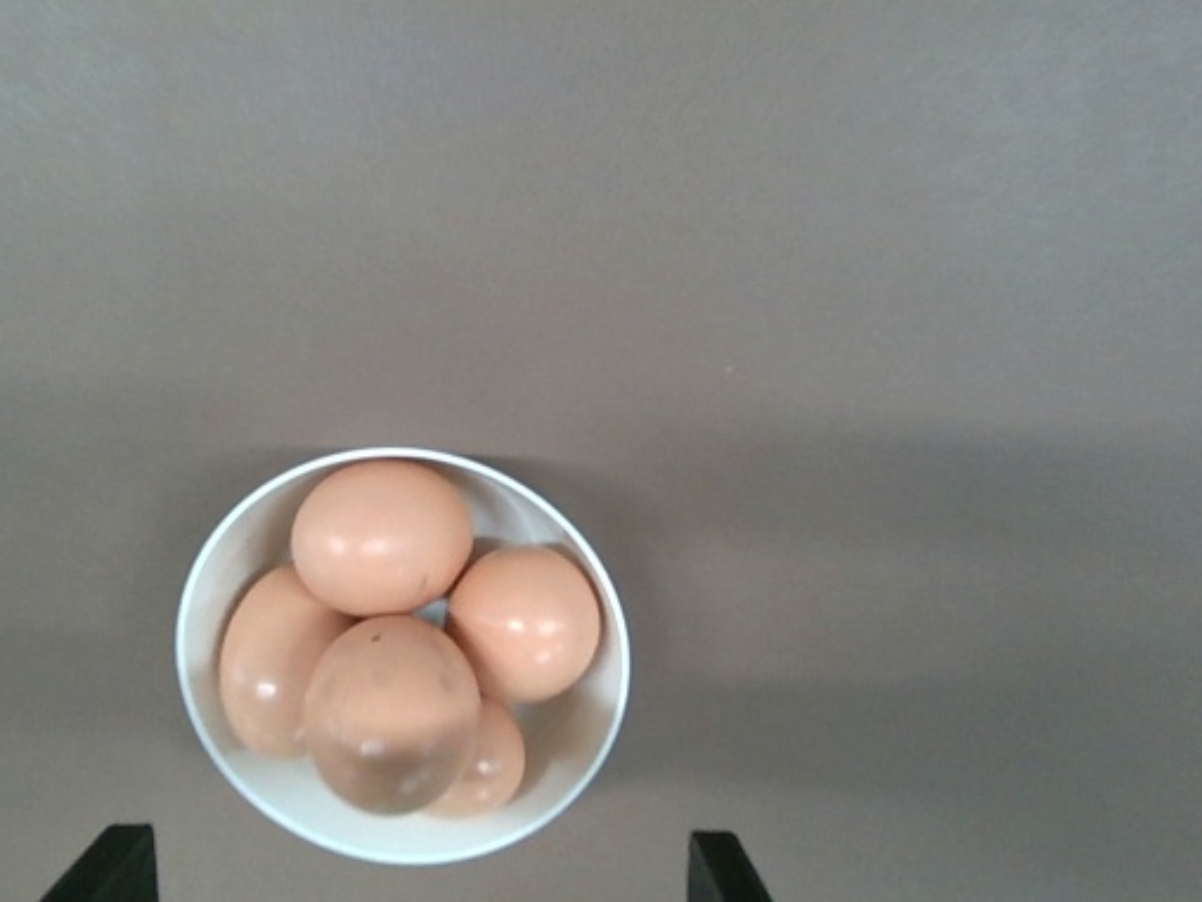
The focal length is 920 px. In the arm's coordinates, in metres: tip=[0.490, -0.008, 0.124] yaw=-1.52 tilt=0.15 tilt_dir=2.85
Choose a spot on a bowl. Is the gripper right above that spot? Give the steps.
Bowl: at (436, 841)
Spot straight below the gripper: (455, 701)
Offset right in the picture ~ -0.010 m
Offset up in the picture ~ -0.059 m
Picture right, in the arm's axes = (cos(yaw), sin(yaw)) = (cos(-1.52), sin(-1.52)) = (0.051, -0.999)
Picture up, in the arm's axes = (-sin(yaw), cos(yaw)) = (0.999, 0.051)
Move = offset right * picture right + offset up * picture up = -0.010 * (0.051, -0.999) + (-0.059) * (0.999, 0.051) = (-0.059, 0.007) m
Goal = tip + move = (0.490, -0.008) + (-0.059, 0.007) = (0.431, -0.001) m
Distance to move = sqrt((-0.059)**2 + 0.007**2) = 0.059 m
Lined up (within 0.02 m)? 0.059 >= 0.02, so no
